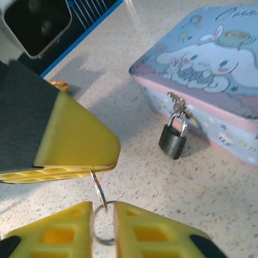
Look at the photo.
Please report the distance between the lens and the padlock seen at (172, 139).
Looks like 23cm.

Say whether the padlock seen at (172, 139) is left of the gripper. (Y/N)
N

